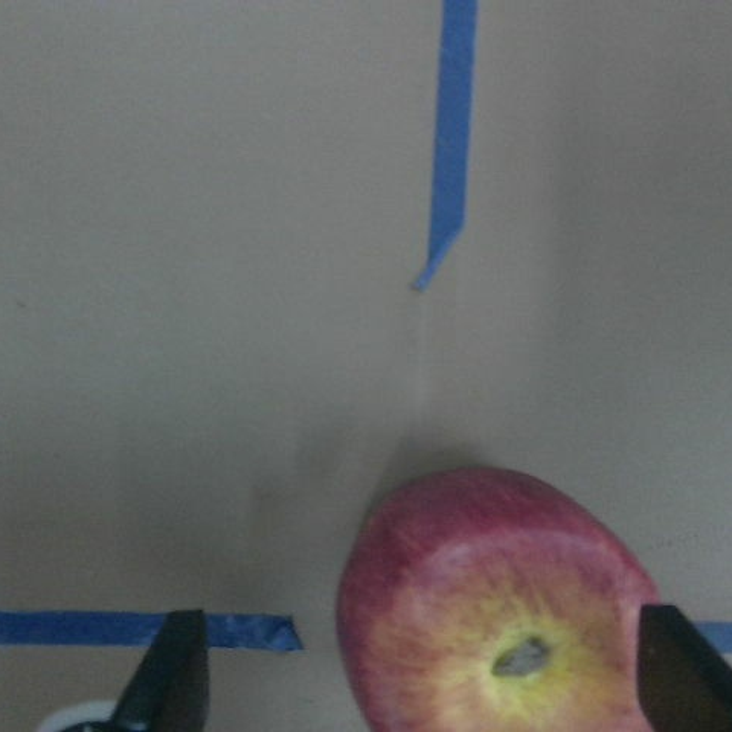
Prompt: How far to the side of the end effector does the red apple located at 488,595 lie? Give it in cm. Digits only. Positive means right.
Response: 1.5

